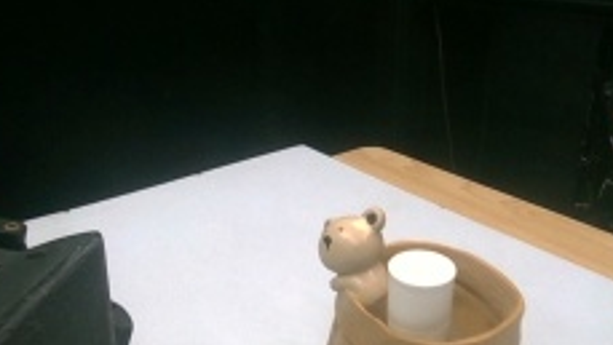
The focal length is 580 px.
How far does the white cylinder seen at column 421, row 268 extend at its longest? ~3.3 cm
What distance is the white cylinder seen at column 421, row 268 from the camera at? ~21.4 cm
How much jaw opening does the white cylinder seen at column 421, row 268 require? ~2.3 cm
